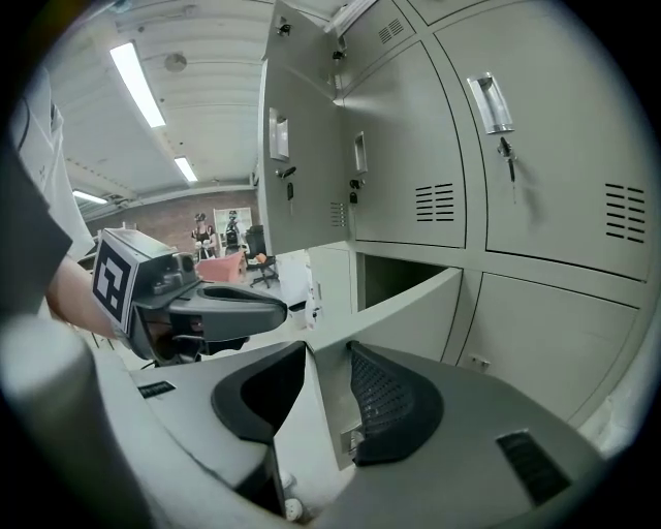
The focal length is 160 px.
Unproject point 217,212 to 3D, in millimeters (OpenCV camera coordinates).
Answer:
(-3109, -1386, 3618)

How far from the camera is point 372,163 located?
310 millimetres

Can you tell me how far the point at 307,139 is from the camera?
28.1cm

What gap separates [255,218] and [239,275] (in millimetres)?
3171

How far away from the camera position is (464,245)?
195 millimetres

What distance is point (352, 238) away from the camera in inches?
16.64

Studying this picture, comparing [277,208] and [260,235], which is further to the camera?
[260,235]

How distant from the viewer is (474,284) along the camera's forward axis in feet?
0.61

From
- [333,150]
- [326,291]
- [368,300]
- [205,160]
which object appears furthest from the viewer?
[205,160]

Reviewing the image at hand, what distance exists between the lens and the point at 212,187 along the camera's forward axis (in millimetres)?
3374

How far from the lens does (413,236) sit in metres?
0.27

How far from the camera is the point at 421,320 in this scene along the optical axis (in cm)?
14.1

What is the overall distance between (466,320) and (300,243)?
32.8 centimetres

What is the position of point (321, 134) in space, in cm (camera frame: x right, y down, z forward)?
(-2.2, -30.8, 31.3)

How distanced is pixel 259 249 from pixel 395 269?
297.7cm

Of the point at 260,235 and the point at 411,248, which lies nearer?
the point at 411,248

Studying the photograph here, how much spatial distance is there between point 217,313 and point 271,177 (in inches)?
8.68

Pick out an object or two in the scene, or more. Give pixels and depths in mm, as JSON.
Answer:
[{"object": "low locker door", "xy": [413, 303], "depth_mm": 131}]
